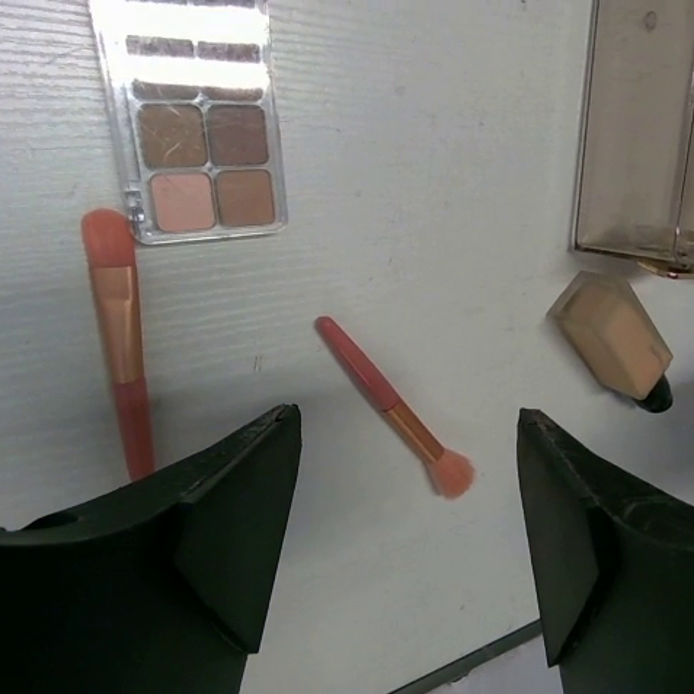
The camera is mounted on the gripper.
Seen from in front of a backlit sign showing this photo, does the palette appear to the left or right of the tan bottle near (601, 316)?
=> Left
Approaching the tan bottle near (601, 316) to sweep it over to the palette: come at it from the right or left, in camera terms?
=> Right
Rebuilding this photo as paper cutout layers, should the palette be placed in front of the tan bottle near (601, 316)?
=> Yes
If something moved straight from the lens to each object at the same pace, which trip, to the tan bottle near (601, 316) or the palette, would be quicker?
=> The palette
